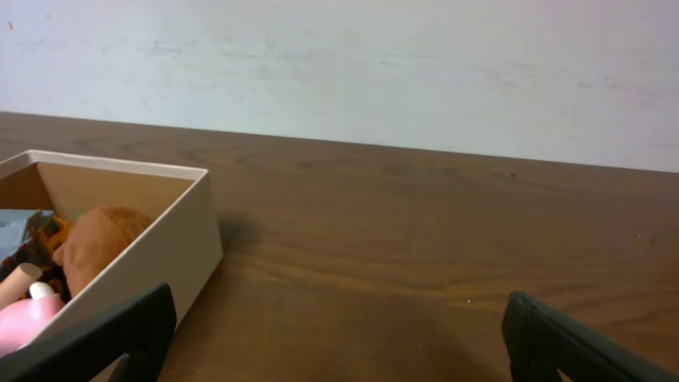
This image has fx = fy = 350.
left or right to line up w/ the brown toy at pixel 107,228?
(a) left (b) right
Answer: a
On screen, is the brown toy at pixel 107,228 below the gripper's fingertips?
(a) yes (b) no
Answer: b
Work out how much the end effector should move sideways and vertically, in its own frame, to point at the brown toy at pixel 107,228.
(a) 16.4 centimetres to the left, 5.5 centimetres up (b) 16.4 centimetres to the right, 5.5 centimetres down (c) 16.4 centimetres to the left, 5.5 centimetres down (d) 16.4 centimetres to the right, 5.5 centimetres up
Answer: c
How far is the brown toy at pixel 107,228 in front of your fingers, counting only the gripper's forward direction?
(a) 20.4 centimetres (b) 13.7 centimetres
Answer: b
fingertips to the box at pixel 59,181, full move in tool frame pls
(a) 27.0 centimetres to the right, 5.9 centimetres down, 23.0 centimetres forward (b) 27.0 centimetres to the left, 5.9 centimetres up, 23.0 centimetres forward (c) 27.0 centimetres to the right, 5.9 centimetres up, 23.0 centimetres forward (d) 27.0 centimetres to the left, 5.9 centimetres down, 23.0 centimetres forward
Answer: d
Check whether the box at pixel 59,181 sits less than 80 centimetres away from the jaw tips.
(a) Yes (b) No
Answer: a
